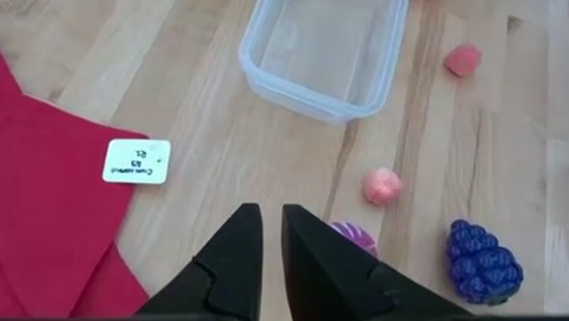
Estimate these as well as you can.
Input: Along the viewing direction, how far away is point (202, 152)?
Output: Around 35.8 cm.
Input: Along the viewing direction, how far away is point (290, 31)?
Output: Around 42.6 cm.
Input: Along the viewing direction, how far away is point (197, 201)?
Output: Around 34.2 cm.
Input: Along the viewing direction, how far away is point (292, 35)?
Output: Around 42.4 cm.
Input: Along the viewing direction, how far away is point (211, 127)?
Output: Around 36.9 cm.
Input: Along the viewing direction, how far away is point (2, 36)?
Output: Around 35.1 cm.
